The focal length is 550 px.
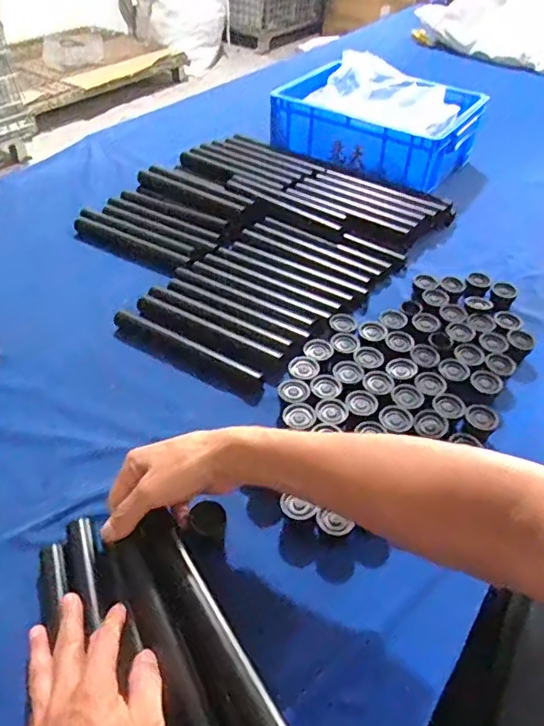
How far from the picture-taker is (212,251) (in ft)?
2.67

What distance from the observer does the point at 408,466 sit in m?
0.37

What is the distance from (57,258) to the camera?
2.709ft

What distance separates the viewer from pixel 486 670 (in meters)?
0.52

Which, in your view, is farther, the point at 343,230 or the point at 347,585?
the point at 343,230

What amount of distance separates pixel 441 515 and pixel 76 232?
71.9 cm

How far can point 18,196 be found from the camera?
974 millimetres

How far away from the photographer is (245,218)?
2.793ft

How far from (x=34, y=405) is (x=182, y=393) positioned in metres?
0.17

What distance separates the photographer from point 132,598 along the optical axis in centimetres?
45.4

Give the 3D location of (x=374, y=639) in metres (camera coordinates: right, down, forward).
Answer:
(0.087, 0.236, 0.472)

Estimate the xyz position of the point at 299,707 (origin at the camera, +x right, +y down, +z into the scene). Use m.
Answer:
(0.021, 0.270, 0.432)

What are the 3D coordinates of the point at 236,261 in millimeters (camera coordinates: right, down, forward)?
(-51, -148, 806)

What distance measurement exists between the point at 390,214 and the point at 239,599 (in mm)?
614

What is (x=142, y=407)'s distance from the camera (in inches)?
25.31

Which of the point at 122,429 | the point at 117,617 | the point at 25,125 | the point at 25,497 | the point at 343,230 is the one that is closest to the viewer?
the point at 117,617

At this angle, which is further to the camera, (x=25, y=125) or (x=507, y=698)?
(x=25, y=125)

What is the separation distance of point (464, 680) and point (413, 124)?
89.0 cm

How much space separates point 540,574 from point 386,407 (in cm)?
29.2

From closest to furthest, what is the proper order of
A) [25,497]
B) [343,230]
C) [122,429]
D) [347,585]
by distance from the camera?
[347,585] → [25,497] → [122,429] → [343,230]

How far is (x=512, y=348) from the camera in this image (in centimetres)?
66.7

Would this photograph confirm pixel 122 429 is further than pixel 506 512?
Yes

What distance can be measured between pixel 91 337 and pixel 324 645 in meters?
0.46
